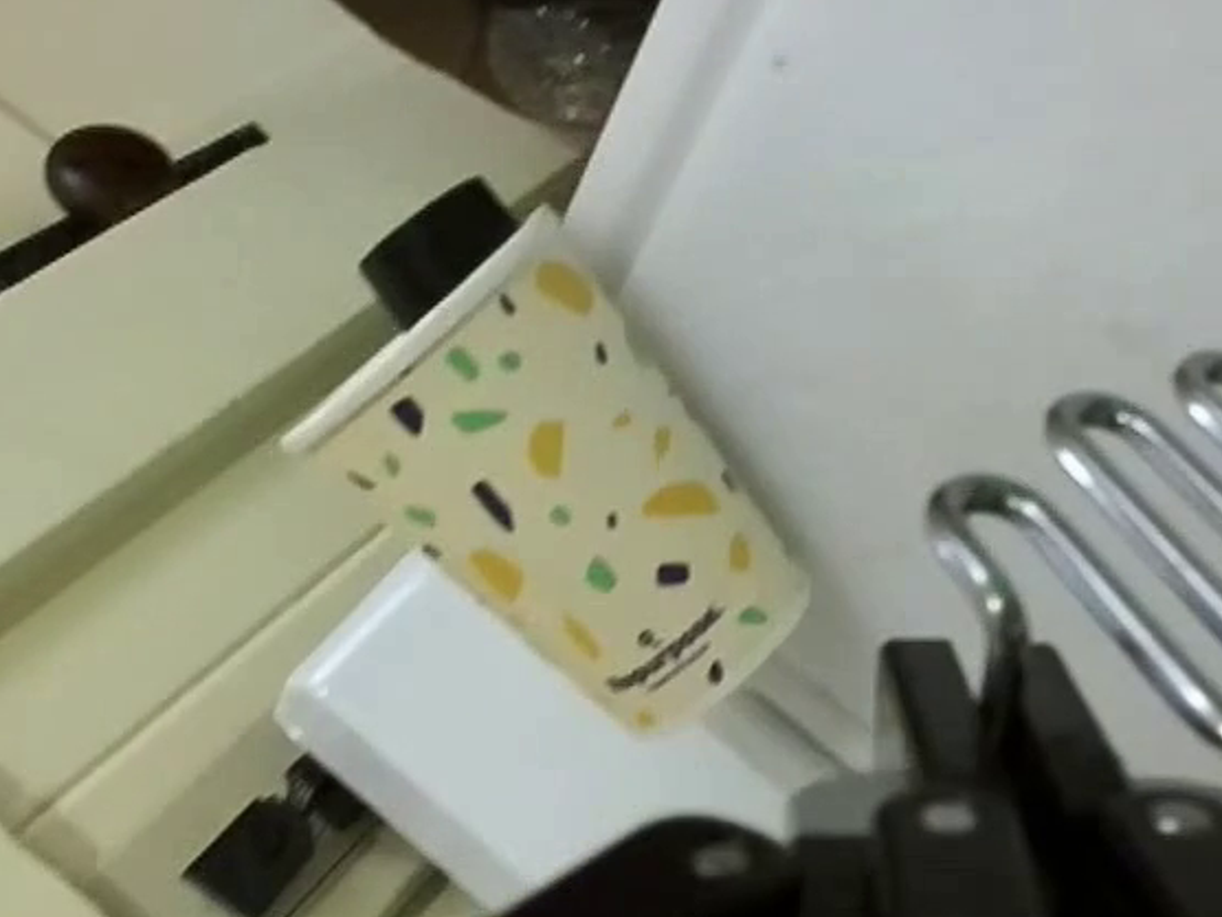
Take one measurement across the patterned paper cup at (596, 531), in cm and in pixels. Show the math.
Real size ≈ 11.3 cm
Edge pixels: (415, 327), (735, 687)
Size in pixels = √((735 − 415)² + (687 − 327)²) = 482 px
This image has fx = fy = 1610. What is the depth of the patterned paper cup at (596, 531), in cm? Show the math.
Depth = focal length × real size ÷ size in pixels = 1610 × 11.3 ÷ 482 = 37.7 cm
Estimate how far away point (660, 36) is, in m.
0.339
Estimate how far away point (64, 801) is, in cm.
51.5
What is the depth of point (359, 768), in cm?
50.7
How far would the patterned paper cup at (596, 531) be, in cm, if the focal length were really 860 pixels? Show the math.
Depth = focal length × real size ÷ size in pixels = 860 × 11.3 ÷ 482 = 20.2 cm
